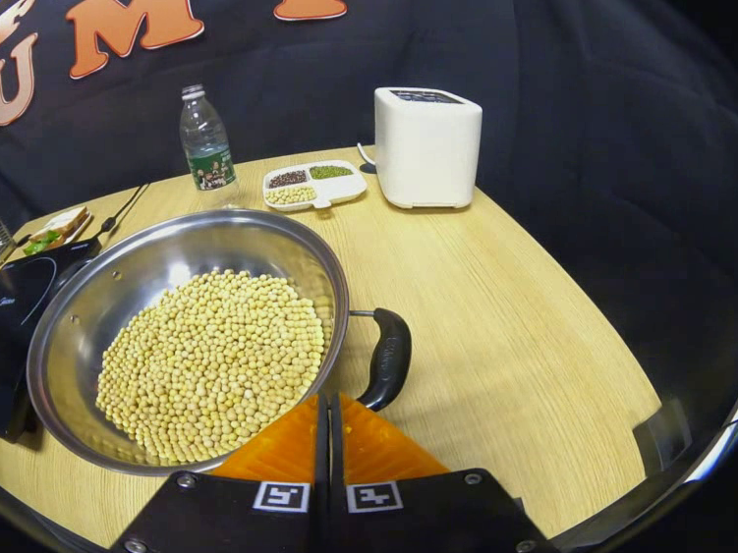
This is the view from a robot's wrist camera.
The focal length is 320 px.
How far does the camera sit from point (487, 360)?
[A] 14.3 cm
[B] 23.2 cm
[B]
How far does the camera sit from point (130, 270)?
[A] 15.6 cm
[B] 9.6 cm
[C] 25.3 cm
[C]
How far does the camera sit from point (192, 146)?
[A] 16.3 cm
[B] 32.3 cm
[B]
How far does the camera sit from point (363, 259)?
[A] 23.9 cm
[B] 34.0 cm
[B]
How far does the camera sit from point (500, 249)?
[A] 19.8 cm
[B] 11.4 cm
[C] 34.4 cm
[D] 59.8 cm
[C]
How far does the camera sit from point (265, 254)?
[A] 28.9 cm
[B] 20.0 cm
[A]
